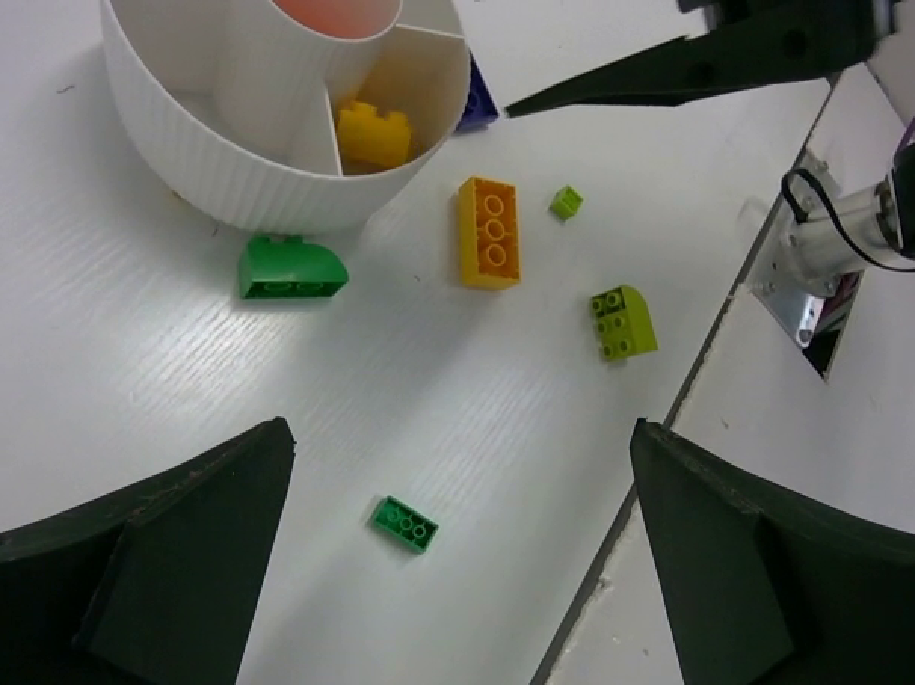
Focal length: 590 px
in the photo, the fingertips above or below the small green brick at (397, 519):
above
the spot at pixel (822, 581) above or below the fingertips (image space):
below
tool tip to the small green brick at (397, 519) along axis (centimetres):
6
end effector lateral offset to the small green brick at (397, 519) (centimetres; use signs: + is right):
-4
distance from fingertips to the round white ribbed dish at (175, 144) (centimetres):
17
